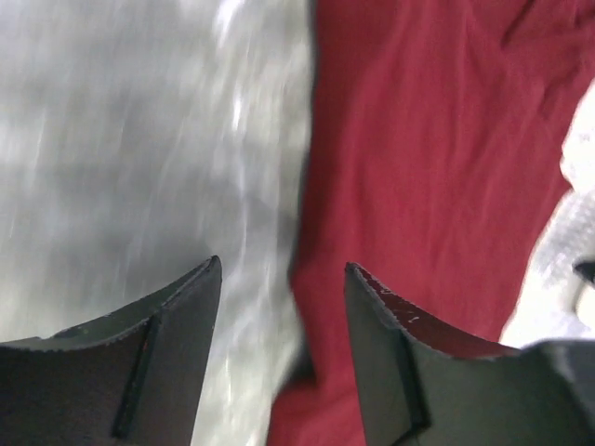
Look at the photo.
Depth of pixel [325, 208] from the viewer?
Measured from the camera, pixel [325, 208] is 6.6in away.
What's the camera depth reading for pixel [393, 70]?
From the viewpoint of this photo, pixel [393, 70] is 6.6in away.
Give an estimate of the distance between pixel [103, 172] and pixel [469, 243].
A string stretched from pixel [103, 172] to pixel [469, 243] would measure 9.7in.
